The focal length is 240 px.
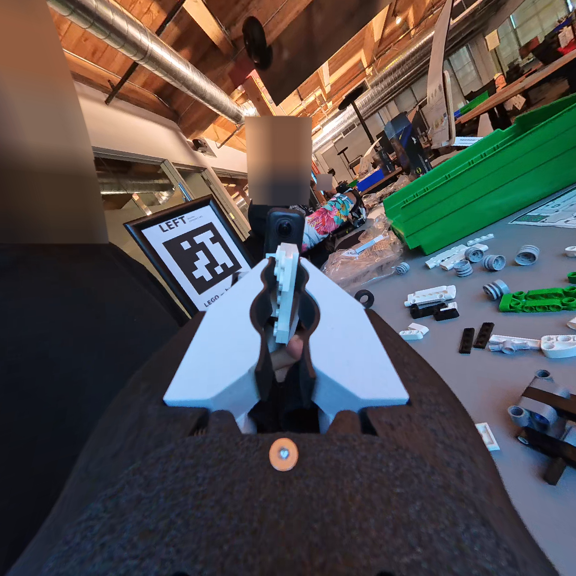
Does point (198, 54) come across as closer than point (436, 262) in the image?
No

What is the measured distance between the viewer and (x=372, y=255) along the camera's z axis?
465 millimetres

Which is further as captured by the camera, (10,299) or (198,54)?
(198,54)

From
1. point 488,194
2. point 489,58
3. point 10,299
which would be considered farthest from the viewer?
point 489,58

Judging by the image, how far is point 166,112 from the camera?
3.494 meters

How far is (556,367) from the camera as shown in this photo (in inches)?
6.52

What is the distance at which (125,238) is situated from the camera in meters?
3.161

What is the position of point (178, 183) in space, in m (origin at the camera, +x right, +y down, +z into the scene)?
(-1.438, -1.379, 3.187)

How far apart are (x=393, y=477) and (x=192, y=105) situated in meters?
4.724

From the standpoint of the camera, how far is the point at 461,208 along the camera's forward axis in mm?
383

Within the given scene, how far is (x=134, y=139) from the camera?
2660 millimetres

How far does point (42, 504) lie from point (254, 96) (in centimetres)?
453.6

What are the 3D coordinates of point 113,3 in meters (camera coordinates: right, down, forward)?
(-1.155, -1.881, 1.597)

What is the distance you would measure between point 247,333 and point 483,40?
789.5cm

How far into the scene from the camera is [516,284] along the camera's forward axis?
0.251 m

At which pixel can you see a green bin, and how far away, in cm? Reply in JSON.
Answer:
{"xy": [467, 193], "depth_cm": 37.2}

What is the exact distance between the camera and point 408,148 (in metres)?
1.196

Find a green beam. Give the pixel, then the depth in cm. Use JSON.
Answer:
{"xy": [539, 299], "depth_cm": 21.6}

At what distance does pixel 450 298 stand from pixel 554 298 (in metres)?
0.086
